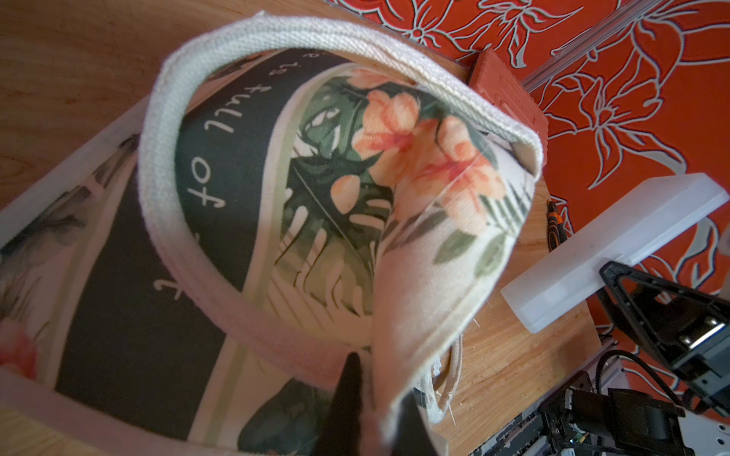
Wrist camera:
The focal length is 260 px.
The image puts pixel column 89, row 277 at a depth of 0.112 m.
Pixel column 600, row 147 lies at roughly 0.695 m from the camera.
Of pixel column 478, row 347 and pixel column 571, row 38, the one sitting further away is pixel column 571, row 38.
Pixel column 588, row 348 lies at roughly 0.596 m from the camera.
